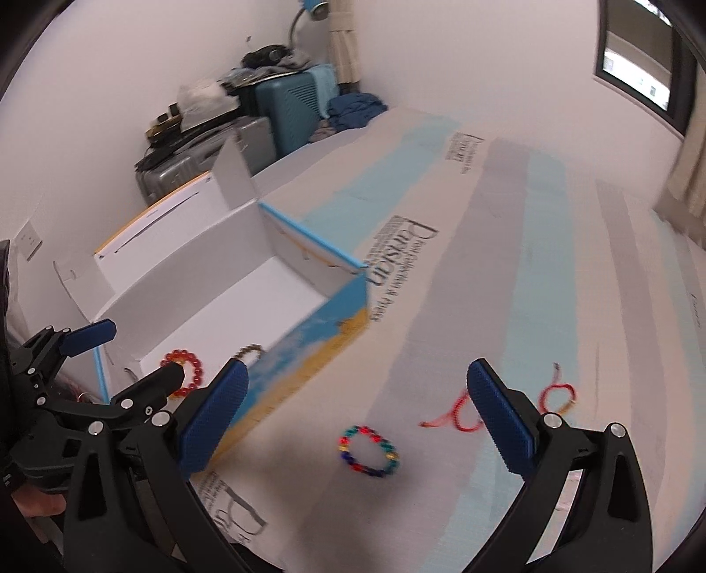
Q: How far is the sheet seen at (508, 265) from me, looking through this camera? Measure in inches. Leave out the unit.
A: 18.6
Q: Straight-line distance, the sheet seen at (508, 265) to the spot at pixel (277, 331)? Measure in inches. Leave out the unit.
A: 16.9
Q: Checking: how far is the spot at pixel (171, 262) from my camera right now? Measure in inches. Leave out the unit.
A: 12.8
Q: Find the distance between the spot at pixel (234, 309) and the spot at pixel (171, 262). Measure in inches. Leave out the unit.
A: 5.0
